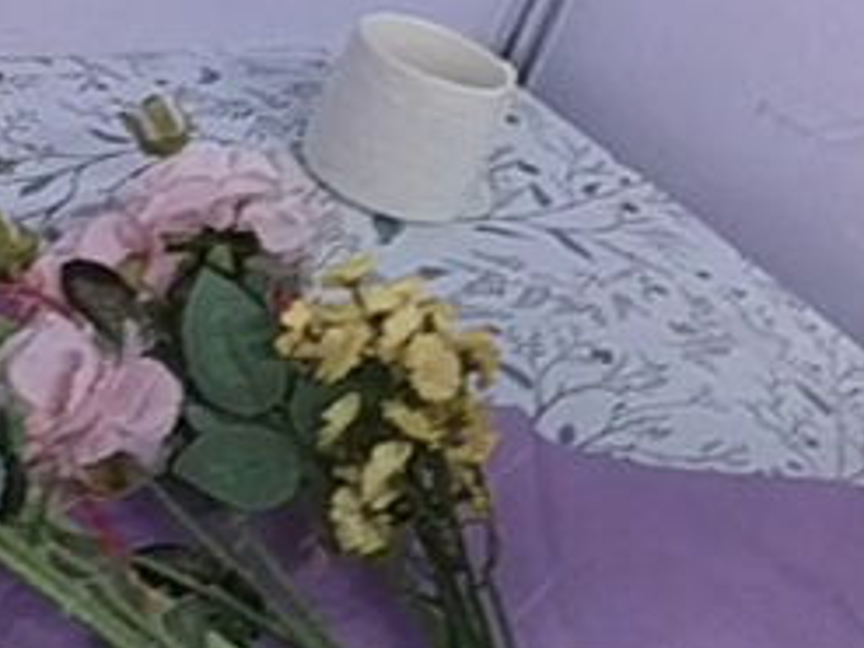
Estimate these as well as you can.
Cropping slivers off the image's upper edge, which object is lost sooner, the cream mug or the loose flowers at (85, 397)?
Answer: The cream mug.
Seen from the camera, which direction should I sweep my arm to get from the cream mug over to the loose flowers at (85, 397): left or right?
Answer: Left.
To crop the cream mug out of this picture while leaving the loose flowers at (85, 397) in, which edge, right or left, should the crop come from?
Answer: Right.
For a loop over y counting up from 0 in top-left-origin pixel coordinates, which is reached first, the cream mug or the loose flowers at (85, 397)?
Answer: The cream mug.
